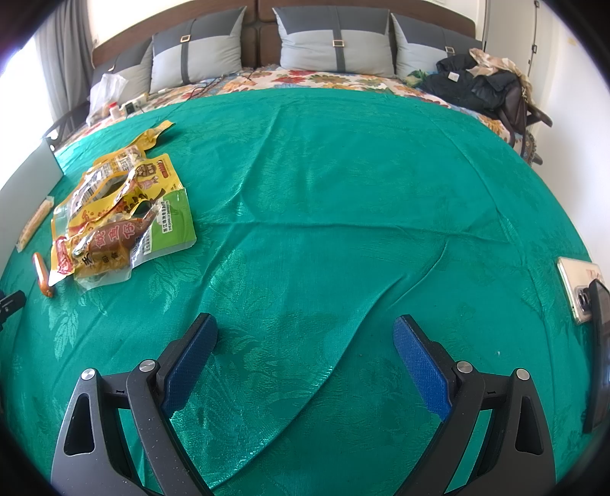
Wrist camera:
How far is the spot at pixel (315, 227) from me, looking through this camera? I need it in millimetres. Around 154 millimetres.
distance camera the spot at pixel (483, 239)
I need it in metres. Estimated at 0.147 metres.
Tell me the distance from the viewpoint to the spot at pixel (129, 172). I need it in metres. About 0.185 metres from the camera.
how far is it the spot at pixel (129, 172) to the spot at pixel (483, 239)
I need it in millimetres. approx 334 millimetres
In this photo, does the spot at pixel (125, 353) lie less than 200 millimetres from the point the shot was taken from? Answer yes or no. yes
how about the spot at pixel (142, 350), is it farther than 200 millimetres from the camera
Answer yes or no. no
